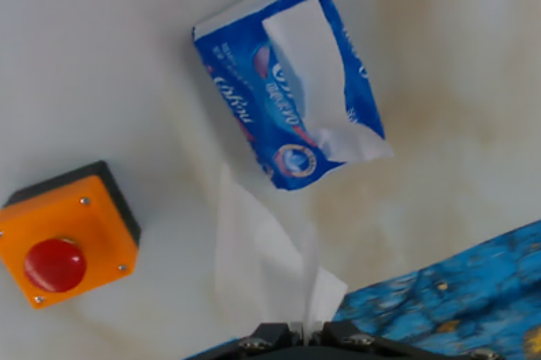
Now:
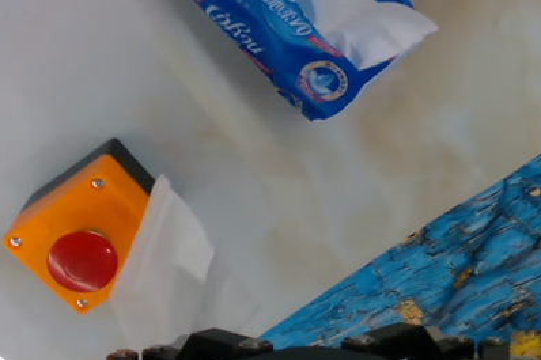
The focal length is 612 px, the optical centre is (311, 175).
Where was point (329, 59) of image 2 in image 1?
[306, 145]
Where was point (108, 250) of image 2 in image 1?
[75, 259]
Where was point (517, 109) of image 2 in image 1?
[443, 216]
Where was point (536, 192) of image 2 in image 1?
[443, 286]
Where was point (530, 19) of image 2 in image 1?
[469, 148]
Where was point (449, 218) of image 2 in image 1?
[369, 291]
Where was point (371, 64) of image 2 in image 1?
[338, 160]
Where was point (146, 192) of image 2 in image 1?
[121, 217]
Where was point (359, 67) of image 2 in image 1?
[328, 158]
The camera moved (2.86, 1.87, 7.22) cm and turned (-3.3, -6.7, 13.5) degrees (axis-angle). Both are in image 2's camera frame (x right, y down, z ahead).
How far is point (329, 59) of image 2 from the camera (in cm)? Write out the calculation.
In image 1: (306, 145)
Lens distortion: small
Corrected for the turn = (306, 145) rotated by (3.3, 6.7, -13.5) degrees = (366, 103)
Shift in y = 103 - 59 = 44 px
Pixels from centre = 103 - 175 = -72 px
Depth = (focal length × move down - pixels from centre × move ahead) / shift = (612 × 1.87 - (-72) × 7.22) / 44 = (1144.44 - (-519.84)) / 44 = 1664.28 / 44 = 37.8 cm
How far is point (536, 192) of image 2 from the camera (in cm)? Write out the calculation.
In image 1: (443, 286)
Lens distortion: small
Corrected for the turn = (443, 286) rotated by (3.3, 6.7, -13.5) degrees = (537, 210)
Shift in y = 210 - 192 = 18 px
Pixels from centre = 210 - 175 = 35 px
Depth = (focal length × move down - pixels from centre × move ahead) / shift = (612 × 1.87 - 35 × 7.22) / 18 = (1144.44 - 252.7) / 18 = 891.74 / 18 = 49.5 cm
